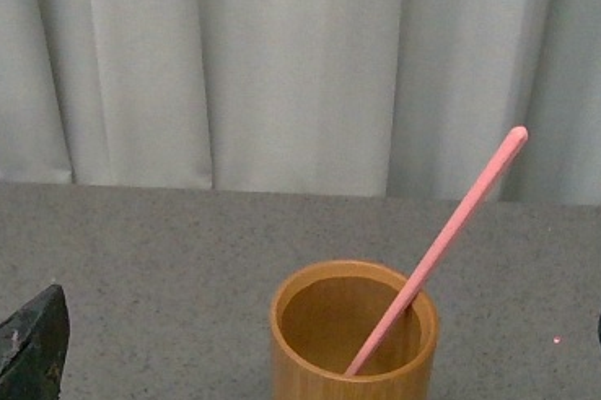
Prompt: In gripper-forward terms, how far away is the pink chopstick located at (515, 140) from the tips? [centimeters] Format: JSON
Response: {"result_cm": 18.6}

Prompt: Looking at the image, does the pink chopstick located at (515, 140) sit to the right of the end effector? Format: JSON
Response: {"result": true}

